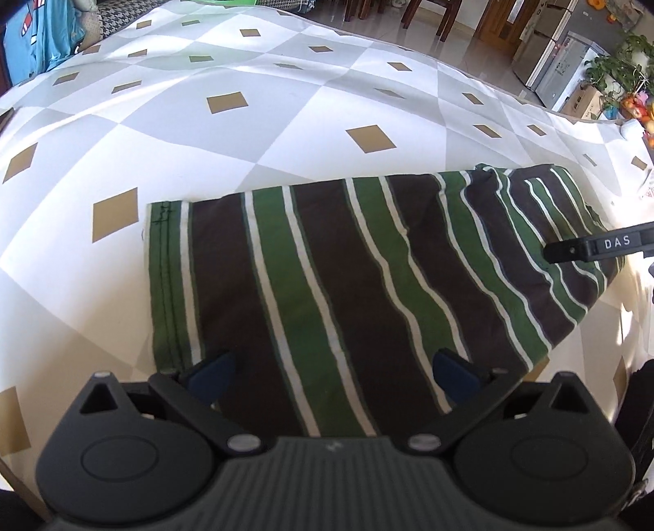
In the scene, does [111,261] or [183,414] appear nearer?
[183,414]

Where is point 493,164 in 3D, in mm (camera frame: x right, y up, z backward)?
(176, 131, -287)

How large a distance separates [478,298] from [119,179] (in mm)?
270

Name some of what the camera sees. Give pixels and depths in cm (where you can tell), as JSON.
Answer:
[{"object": "bed", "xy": [245, 135], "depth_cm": 23.2}, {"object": "houseplant", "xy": [617, 70]}, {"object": "folded garment", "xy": [348, 278], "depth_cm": 16.4}]

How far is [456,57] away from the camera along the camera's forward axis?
1.722 meters

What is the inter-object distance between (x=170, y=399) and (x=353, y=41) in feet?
2.434

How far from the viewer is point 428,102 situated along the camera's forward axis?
1.248 feet

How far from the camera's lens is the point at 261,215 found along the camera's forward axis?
0.575 feet

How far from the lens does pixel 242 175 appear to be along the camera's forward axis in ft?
0.678

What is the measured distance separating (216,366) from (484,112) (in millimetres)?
567

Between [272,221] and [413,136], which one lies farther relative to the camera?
[413,136]

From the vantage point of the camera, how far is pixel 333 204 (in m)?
0.186

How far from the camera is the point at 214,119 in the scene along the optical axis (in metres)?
0.239

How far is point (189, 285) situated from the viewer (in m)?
0.148

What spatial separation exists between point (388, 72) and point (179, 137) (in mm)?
399

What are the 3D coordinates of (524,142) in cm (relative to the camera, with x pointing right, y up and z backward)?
(31.0, 22.8, -38.8)

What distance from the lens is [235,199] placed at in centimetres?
17.8

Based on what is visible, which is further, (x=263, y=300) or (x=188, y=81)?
(x=188, y=81)
